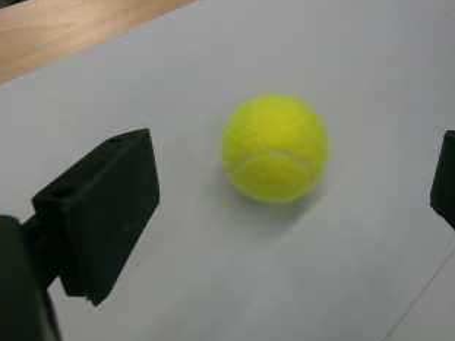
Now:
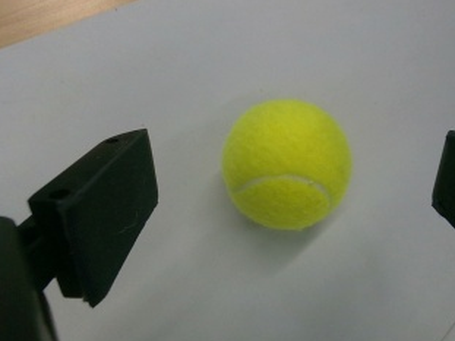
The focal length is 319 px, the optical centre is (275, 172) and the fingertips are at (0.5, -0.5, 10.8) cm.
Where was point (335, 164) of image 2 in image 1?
[312, 143]
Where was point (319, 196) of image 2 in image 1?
[300, 169]
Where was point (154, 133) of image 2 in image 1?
[160, 133]
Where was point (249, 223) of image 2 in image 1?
[245, 199]
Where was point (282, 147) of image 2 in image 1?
[267, 130]
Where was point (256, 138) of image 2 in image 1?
[247, 125]
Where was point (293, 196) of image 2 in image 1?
[279, 169]
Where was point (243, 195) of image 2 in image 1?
[238, 172]
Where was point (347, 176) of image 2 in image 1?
[324, 153]
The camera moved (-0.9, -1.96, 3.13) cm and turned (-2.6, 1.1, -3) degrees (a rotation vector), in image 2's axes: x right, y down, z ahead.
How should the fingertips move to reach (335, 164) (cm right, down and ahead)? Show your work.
Match in image 1: (312, 143)
Lens distortion: small
Without the rotation = (312, 143) rotated by (2.6, -1.1, 3) degrees = (308, 130)
Parallax in y = 130 − 164 = -34 px
Pixels from centre = 130 − 172 = -42 px
Depth = (focal length × move down − pixels from centre × move ahead) / parallax = (319 × (-1.96) − (-42) × 3.13) / (-34) = (-625.24 − (-131.46)) / (-34) = -493.78 / (-34) = 14.5 cm
Right of the camera = (x − centre x) × depth / focal length = (335 − 275) × 14.5 / 319 = 2.7 cm
Down from the camera = (y − centre y) × depth / focal length = (164 − 172) × 14.5 / 319 = -0.4 cm
From the fingertips = (right, down, depth) − fingertips = (2.7, -0.4, 14.5) − (0.5, -0.5, 10.8) = (2.2, 0.1, 3.7) cm
Is that point where the fingertips would close? no
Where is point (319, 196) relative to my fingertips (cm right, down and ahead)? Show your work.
Match in image 1: (300, 169)
Lens distortion: small
Without the rotation = (300, 169) rotated by (2.6, -1.1, 3) degrees = (294, 156)
Parallax in y = 156 − 196 = -40 px
Pixels from centre = 156 − 172 = -16 px
Depth = (focal length × move down − pixels from centre × move ahead) / parallax = (319 × (-1.96) − (-16) × 3.13) / (-40) = (-625.24 − (-50.08)) / (-40) = -575.16 / (-40) = 14.4 cm
Right of the camera = (x − centre x) × depth / focal length = (319 − 275) × 14.4 / 319 = 2.0 cm
Down from the camera = (y − centre y) × depth / focal length = (196 − 172) × 14.4 / 319 = 1.1 cm
From the fingertips = (right, down, depth) − fingertips = (2.0, 1.1, 14.4) − (0.5, -0.5, 10.8) = (1.5, 1.6, 3.6) cm
Is that point where the fingertips would close? no
